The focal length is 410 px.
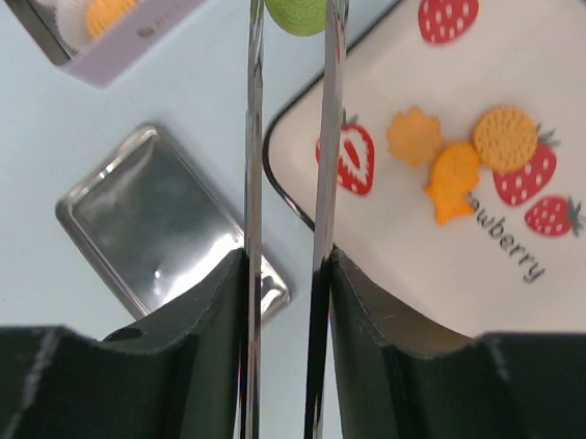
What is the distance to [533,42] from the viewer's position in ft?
1.003

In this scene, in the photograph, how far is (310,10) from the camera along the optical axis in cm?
14.5

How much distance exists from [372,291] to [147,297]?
289 mm

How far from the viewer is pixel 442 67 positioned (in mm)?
314

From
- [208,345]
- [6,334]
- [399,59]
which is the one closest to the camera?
[6,334]

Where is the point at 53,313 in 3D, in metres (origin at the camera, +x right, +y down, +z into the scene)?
(-0.213, 0.084, 0.359)

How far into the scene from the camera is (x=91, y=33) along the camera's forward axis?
33.3cm

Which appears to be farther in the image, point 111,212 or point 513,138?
point 111,212

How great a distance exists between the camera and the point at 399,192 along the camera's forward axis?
32.1 cm

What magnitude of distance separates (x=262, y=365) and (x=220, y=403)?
0.270 meters

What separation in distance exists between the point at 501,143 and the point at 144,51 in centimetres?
29.7

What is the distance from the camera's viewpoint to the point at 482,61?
310 millimetres

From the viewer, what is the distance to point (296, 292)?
0.335 meters

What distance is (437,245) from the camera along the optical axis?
319 mm

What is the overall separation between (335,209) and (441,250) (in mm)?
89

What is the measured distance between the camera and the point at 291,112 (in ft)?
1.047

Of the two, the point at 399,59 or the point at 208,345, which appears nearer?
the point at 208,345

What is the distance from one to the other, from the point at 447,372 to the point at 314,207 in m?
0.287

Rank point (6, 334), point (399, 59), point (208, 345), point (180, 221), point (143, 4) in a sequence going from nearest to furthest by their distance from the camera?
point (6, 334) < point (208, 345) < point (143, 4) < point (399, 59) < point (180, 221)

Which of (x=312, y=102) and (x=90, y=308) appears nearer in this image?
(x=312, y=102)

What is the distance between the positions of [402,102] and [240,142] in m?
0.134

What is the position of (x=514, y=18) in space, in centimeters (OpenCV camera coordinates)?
(17.0, -15.5, 30.7)

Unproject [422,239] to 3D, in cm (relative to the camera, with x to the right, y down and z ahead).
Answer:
(10.2, 1.5, 32.0)
